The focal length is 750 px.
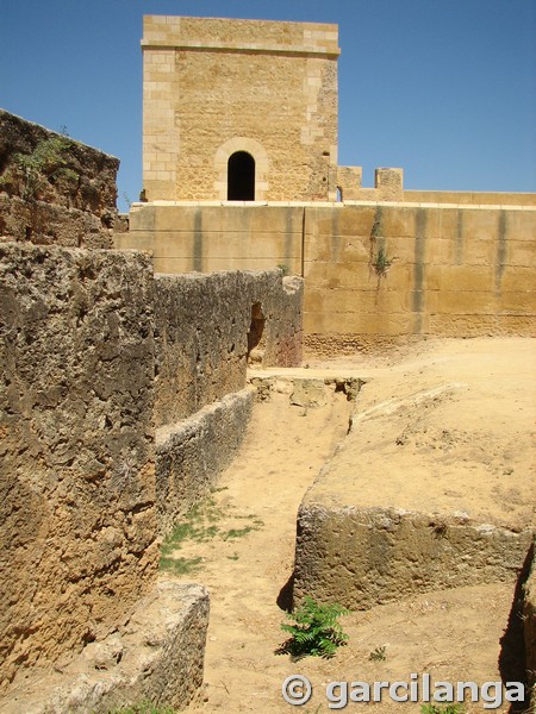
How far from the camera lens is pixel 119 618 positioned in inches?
121

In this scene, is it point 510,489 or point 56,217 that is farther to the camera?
point 510,489

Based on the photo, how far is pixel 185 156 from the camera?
15.7 metres

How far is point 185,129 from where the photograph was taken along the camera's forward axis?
15.6 meters

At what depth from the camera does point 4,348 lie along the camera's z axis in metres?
2.38

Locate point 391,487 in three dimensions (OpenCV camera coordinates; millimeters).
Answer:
(802, 849, 4898)

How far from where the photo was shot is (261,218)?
13.2 m

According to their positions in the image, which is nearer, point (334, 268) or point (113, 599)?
point (113, 599)

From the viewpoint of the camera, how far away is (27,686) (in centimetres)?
252

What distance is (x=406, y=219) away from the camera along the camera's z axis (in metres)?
13.3

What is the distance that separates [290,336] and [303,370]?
162 centimetres

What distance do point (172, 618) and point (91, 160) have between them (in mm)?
2207

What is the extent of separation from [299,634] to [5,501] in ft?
7.66

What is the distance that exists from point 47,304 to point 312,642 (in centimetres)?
265

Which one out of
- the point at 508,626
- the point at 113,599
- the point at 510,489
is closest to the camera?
the point at 113,599

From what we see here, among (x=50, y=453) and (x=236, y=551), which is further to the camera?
(x=236, y=551)

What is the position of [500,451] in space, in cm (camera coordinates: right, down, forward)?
(165, 67, 534)

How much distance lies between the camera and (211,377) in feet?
26.6

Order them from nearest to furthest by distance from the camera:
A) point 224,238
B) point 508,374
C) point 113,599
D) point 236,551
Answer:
point 113,599 < point 236,551 < point 508,374 < point 224,238

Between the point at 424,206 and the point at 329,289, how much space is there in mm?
2225

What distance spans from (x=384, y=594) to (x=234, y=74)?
1346 centimetres

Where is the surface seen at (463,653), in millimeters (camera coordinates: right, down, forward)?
(941, 1428, 3615)

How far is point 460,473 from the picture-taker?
5086 mm
